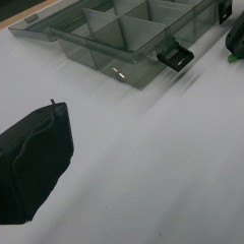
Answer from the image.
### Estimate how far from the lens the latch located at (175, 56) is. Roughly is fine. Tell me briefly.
203 mm, roughly.

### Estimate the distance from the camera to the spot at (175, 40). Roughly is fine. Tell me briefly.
The camera is 215 mm from the spot at (175, 40).

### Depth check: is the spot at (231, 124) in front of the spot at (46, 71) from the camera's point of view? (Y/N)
Y

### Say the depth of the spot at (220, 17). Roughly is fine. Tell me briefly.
248 mm from the camera.

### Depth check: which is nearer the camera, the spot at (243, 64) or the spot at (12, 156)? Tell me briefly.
Should be the spot at (12, 156).

